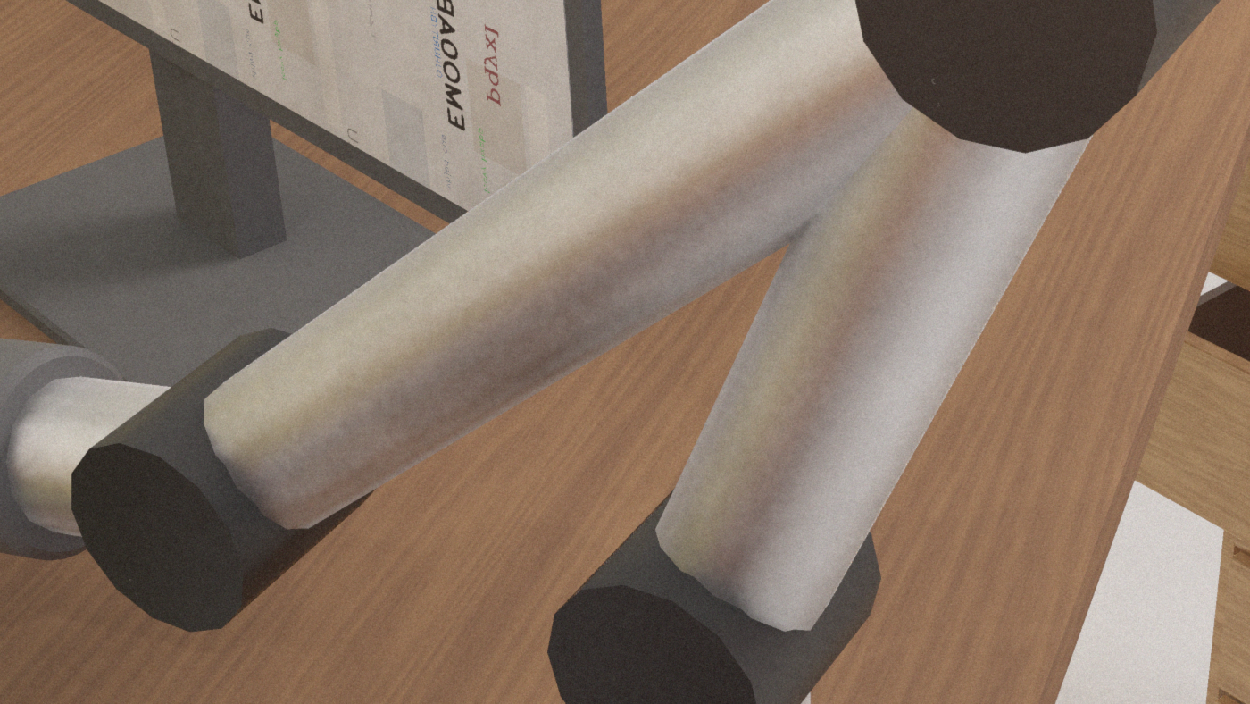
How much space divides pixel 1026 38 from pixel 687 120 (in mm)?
94

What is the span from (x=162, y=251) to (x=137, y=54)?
9.70 inches

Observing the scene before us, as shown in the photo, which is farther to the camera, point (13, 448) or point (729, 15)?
point (729, 15)

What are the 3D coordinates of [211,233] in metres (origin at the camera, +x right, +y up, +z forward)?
(-0.189, 0.054, 1.078)

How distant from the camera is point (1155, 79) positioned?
119.5cm

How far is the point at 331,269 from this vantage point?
1052 millimetres

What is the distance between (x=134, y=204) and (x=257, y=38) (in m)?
0.196

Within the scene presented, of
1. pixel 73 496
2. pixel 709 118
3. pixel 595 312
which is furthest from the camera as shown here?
pixel 73 496

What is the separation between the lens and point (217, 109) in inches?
40.35

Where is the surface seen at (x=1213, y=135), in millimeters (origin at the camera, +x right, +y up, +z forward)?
(284, 105, 1141)

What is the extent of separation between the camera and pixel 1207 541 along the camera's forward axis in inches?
88.33

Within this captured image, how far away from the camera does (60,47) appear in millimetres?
1298

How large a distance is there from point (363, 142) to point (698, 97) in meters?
0.407

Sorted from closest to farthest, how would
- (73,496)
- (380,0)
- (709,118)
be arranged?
1. (709,118)
2. (73,496)
3. (380,0)

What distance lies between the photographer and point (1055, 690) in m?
0.834

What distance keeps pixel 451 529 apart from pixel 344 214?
0.805 ft

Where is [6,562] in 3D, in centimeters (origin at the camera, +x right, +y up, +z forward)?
(-23.4, -8.0, 89.4)

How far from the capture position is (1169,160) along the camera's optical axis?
112.1 centimetres

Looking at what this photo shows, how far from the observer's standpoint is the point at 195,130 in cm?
105.0

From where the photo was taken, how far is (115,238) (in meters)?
1.086

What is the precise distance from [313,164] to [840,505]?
62.6 centimetres

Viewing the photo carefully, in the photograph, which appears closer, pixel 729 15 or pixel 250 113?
pixel 250 113
